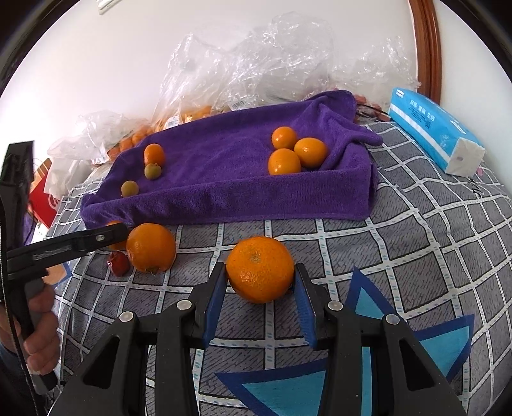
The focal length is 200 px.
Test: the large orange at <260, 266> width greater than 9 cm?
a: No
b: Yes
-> a
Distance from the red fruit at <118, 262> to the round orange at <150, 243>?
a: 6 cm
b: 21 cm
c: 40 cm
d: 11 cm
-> a
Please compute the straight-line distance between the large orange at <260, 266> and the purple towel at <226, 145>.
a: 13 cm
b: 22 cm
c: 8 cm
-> b
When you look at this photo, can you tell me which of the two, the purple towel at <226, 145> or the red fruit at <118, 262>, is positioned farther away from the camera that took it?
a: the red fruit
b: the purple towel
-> b
